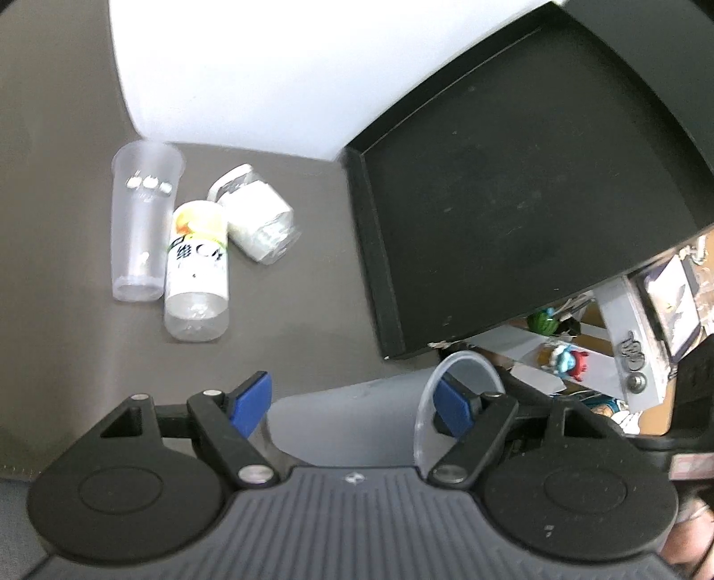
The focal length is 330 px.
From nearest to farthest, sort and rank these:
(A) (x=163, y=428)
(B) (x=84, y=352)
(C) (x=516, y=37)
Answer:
(A) (x=163, y=428), (B) (x=84, y=352), (C) (x=516, y=37)

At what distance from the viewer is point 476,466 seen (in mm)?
65

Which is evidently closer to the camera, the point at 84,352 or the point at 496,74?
the point at 84,352

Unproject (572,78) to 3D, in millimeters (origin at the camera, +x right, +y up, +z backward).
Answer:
(249, 255, -261)

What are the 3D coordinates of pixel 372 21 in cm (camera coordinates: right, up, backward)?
(2.4, 33.7, -30.3)

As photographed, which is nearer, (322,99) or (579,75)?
(579,75)

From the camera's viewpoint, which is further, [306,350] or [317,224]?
[317,224]

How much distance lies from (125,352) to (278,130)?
0.367m

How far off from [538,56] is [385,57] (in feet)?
0.650

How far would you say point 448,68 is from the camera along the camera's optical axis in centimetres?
36.5

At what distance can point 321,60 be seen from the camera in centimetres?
35.1

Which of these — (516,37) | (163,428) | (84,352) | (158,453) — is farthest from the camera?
(516,37)

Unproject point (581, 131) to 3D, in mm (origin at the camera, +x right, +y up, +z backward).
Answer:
(235, 177, -259)

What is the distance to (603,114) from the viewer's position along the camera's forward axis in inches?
9.35

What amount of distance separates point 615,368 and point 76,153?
52.7 centimetres

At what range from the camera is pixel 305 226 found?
1.358 ft

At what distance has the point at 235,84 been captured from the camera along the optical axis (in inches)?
14.19

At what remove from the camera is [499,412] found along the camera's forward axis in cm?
8.8

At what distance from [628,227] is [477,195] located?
6.86 inches

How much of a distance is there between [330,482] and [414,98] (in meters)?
0.489

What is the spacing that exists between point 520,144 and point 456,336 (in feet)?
0.732

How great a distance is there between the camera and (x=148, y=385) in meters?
0.250

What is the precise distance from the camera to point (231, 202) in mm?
321
